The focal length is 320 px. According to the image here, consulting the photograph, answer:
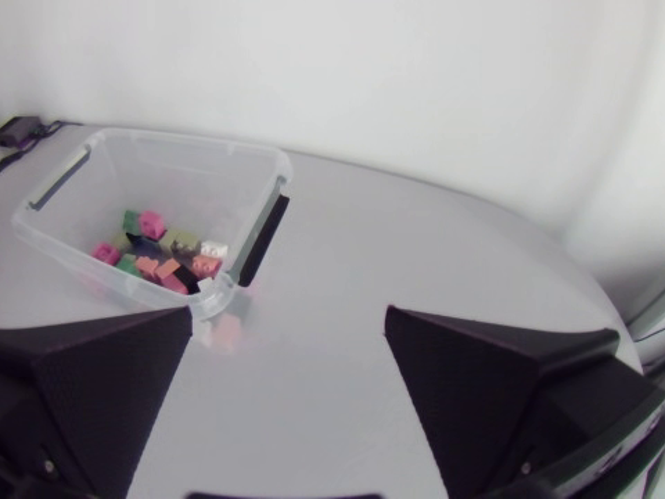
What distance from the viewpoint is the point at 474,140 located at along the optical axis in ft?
1.67

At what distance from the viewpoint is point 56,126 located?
24.77 inches

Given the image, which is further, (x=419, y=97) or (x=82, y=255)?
(x=419, y=97)

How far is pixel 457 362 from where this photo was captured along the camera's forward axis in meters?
0.07

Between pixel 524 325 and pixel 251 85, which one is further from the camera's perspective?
pixel 251 85

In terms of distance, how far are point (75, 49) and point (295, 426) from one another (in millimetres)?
922

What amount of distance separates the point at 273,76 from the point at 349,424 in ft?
1.81

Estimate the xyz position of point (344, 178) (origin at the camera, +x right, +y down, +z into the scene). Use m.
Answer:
(0.023, -0.130, 0.569)

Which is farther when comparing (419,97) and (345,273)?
(419,97)

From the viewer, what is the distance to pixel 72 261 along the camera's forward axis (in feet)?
0.66

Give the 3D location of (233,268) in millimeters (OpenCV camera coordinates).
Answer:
(-72, 14, 221)

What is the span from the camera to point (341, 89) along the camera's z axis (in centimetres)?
49.8

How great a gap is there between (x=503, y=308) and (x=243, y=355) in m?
0.38

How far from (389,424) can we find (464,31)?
544 millimetres

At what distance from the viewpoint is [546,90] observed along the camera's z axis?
392 millimetres

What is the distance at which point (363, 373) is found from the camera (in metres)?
0.35

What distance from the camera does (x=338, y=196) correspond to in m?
0.54
